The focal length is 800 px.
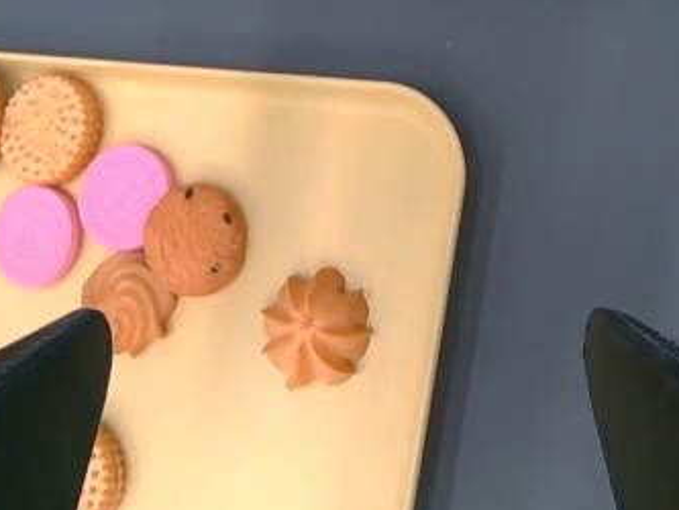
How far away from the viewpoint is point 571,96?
27.2cm

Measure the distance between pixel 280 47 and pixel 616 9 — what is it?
12.8 cm

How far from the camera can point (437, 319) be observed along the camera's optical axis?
275 millimetres

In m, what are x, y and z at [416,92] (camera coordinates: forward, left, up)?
(0.280, -0.028, 0.057)

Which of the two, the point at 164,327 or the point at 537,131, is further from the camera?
the point at 164,327

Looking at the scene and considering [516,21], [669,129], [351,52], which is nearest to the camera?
[669,129]

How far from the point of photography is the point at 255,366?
0.308 m

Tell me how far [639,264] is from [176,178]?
180mm

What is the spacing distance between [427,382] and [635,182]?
97 mm

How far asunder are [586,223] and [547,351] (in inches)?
1.79

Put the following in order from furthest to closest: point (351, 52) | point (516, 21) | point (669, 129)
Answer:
point (351, 52) > point (516, 21) > point (669, 129)

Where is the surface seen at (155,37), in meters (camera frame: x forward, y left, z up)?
(0.338, 0.078, 0.092)

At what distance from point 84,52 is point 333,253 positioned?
0.151 m

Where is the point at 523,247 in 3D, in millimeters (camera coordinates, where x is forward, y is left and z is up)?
(275, -64, 3)

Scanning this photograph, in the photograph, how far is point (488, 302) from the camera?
27.9 centimetres

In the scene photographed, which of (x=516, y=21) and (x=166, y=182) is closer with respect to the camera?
(x=516, y=21)

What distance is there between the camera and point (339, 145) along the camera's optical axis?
0.301m

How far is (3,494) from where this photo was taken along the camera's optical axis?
0.352 ft

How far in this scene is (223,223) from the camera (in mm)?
306

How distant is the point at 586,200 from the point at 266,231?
120 millimetres

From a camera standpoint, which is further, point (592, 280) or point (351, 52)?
point (351, 52)

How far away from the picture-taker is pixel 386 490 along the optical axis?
285mm

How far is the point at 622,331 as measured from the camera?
0.130 meters
